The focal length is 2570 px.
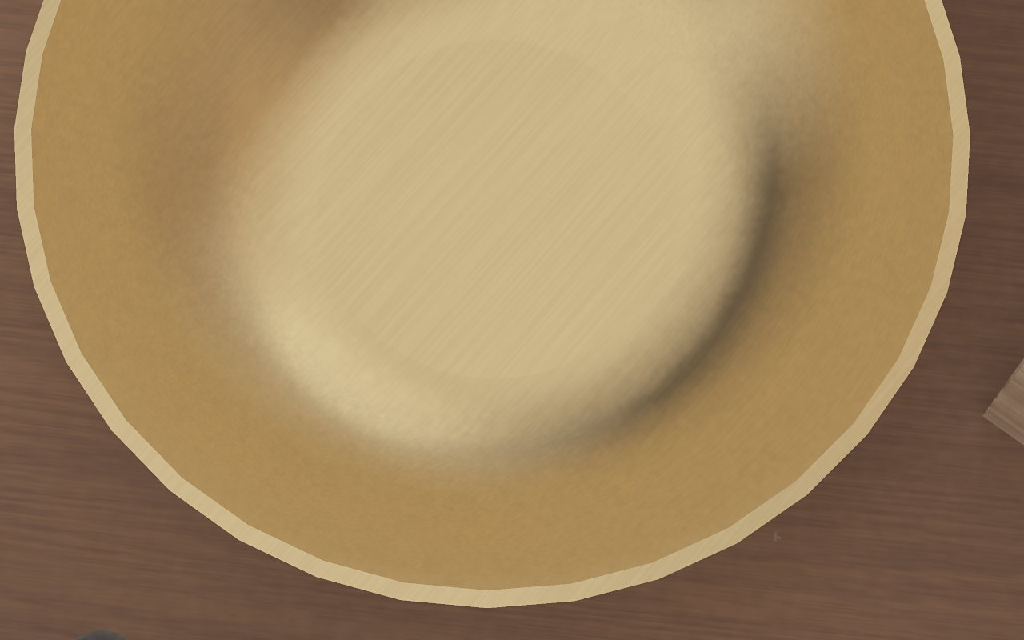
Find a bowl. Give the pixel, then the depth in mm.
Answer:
(491, 266), 495 mm

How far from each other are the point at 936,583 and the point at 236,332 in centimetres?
14.0

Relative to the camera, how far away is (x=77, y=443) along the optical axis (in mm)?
490

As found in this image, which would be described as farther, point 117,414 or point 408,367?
point 408,367

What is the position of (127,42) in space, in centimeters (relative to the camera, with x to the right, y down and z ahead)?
(-7.2, -5.2, 48.0)

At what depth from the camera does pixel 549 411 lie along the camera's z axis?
486 mm

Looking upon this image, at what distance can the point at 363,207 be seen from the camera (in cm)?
49.8

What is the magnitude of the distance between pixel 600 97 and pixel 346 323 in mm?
67

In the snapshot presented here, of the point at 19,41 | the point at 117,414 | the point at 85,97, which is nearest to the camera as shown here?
the point at 117,414

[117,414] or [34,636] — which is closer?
[117,414]

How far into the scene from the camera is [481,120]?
502mm

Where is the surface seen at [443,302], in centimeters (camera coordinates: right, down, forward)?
(-1.3, -0.3, 49.3)

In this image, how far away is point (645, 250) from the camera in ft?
1.625

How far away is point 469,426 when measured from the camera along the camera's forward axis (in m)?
0.486

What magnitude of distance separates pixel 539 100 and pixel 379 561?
0.347ft

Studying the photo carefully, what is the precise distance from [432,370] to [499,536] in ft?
0.138

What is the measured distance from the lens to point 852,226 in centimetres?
47.7

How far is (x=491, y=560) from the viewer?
0.454 metres
